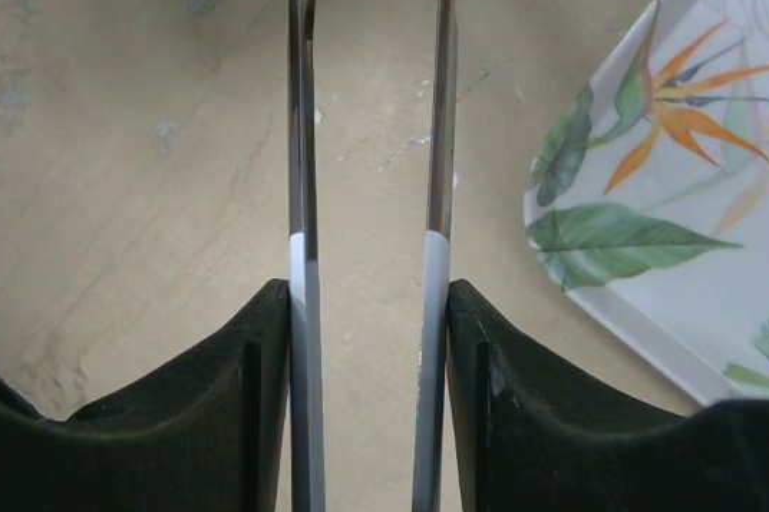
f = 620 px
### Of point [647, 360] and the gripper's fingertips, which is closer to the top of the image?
The gripper's fingertips

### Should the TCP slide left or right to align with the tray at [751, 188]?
Right

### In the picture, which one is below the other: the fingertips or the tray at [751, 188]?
The fingertips

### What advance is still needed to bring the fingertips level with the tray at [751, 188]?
~7.2 centimetres

